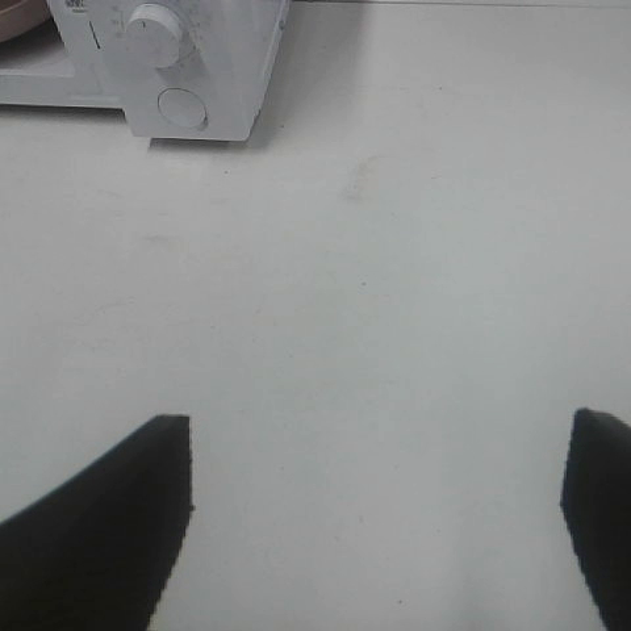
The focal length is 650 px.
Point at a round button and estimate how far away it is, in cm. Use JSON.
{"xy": [182, 105], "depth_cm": 48.9}
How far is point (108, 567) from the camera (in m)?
0.086
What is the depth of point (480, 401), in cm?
38.5
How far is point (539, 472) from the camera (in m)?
0.359
